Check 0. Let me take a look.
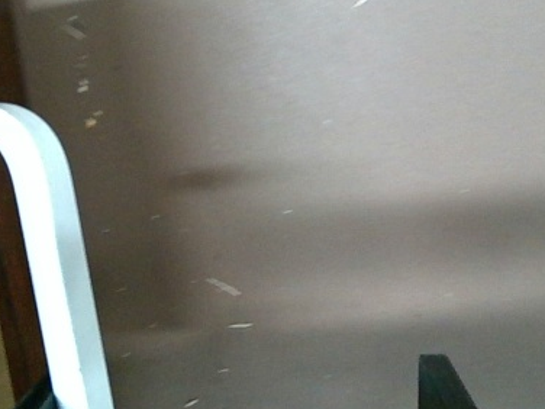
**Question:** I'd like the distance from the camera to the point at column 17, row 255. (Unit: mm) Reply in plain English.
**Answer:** Looks like 180 mm.

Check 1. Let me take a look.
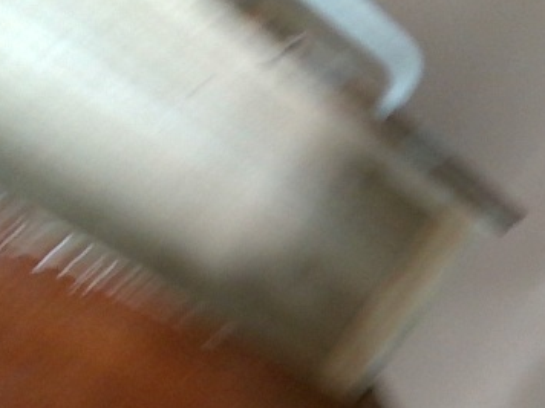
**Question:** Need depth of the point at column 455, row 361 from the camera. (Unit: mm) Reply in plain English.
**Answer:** 532 mm or so.

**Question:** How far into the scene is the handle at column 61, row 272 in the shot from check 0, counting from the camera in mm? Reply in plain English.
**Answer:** It's roughly 127 mm from the lens.

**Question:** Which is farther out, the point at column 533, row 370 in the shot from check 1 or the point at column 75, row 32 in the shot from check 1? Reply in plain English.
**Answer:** The point at column 533, row 370 in the shot from check 1, by depth.

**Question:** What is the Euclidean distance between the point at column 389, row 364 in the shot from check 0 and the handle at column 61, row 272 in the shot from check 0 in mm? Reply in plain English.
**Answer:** 192 mm or so.

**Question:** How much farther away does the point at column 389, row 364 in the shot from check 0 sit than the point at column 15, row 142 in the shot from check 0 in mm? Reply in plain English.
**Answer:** Around 150 mm deeper.

